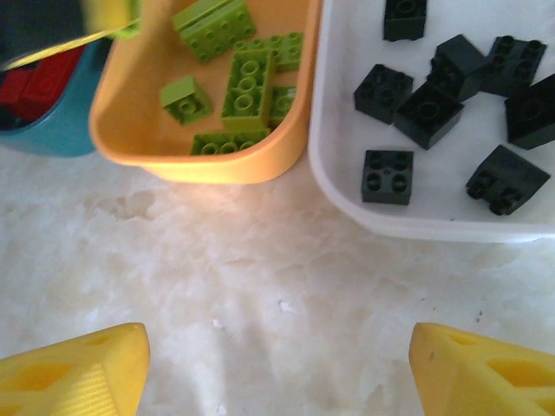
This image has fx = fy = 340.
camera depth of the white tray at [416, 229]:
16.5 cm
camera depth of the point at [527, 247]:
20.7 cm
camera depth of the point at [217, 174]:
23.9 cm
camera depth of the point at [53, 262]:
30.0 cm
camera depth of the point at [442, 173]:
23.2 cm
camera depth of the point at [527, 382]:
7.0 cm
